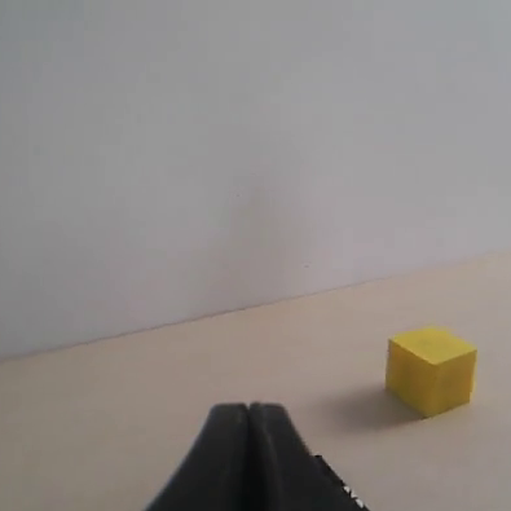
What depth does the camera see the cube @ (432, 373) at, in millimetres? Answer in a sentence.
Relative to the camera, the cube @ (432, 373) sits at a depth of 602 millimetres.
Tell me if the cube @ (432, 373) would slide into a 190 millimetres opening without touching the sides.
Yes
